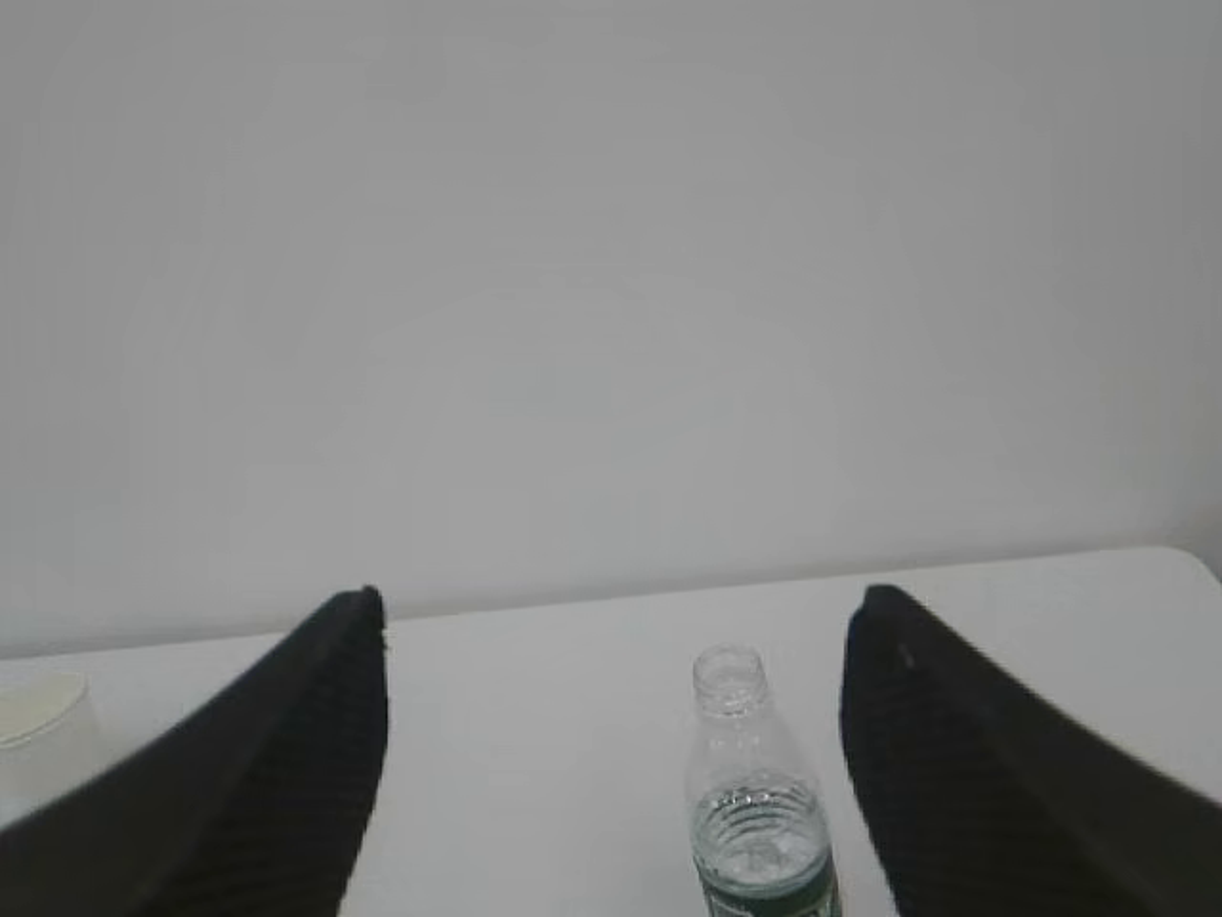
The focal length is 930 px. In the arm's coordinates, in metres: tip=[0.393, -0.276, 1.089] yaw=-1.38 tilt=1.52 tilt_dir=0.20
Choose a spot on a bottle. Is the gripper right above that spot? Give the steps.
Bottle: pixel (760, 845)
Going straight down, the gripper lands: below the picture
Gap right in the picture ≈ 0.035 m
Gap up in the picture ≈ 0.166 m
Picture right, in the arm's axes = (cos(yaw), sin(yaw)) = (cos(-1.38), sin(-1.38)) = (0.190, -0.982)
Picture up, in the arm's axes = (-sin(yaw), cos(yaw)) = (0.982, 0.190)
Move = gap right * picture right + gap up * picture up = 0.035 * (0.190, -0.982) + 0.166 * (0.982, 0.190) = (0.170, -0.003) m
New position = tip + move = (0.393, -0.276) + (0.170, -0.003) = (0.563, -0.279) m
Length of the move = sqrt(0.170^2 + (-0.003)^2) = 0.170 m
Lined up (within 0.02 m)? 0.170 >= 0.02, so no
